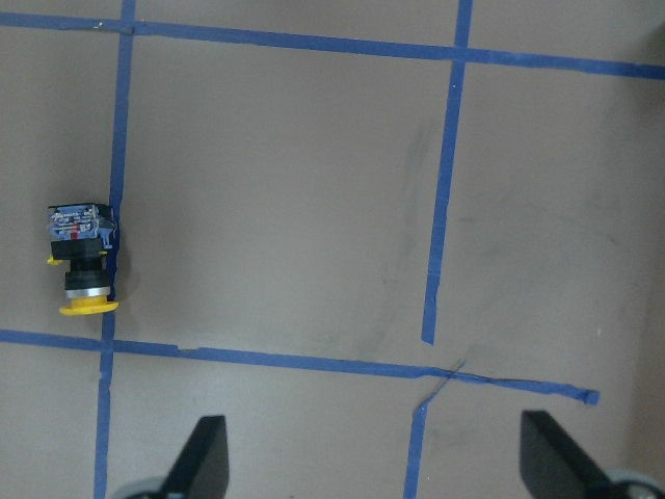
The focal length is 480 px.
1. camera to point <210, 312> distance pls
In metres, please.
Somewhere near 0.365 metres.
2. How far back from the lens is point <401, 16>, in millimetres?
About 346 millimetres.
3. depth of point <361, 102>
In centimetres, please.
About 35.1 centimetres from the camera.
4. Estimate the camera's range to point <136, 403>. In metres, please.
0.371 metres or so.
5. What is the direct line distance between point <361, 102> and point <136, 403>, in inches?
It's about 11.2 inches.
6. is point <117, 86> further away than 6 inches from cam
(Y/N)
Y.
